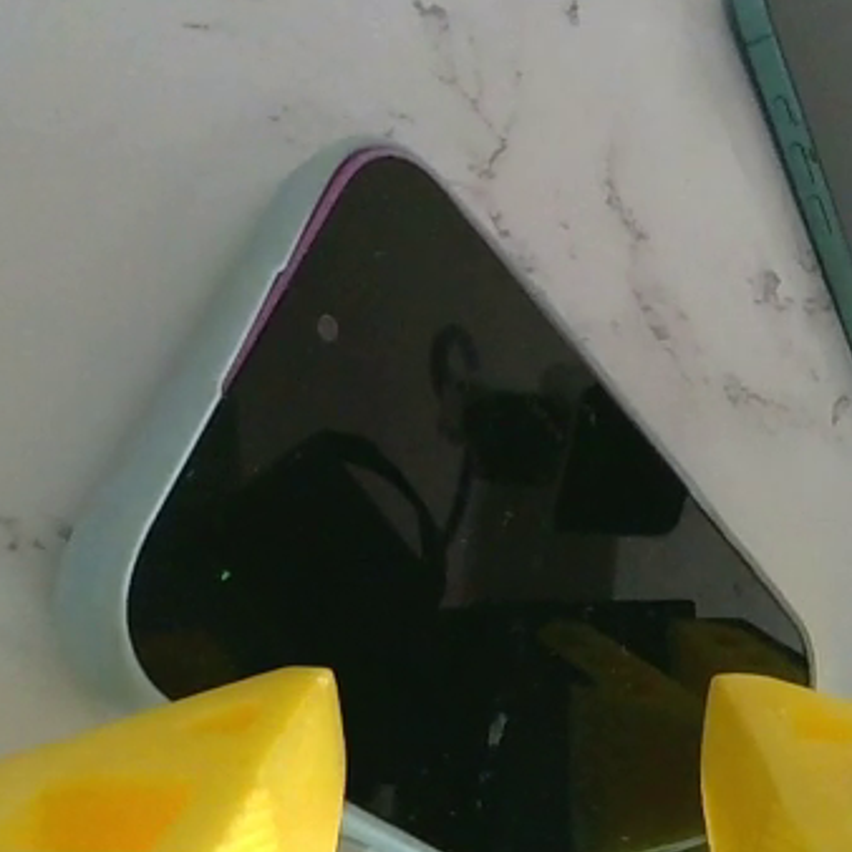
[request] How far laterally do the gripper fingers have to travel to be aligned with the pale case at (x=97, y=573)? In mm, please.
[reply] Estimate: 42 mm to the left.
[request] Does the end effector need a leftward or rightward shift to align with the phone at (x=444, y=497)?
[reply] Left for the phone at (x=444, y=497).
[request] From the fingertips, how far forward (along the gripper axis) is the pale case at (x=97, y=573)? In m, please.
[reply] 0.007 m along the approach axis.
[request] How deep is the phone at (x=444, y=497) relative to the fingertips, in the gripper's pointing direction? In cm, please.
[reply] Around 3.7 cm forward.
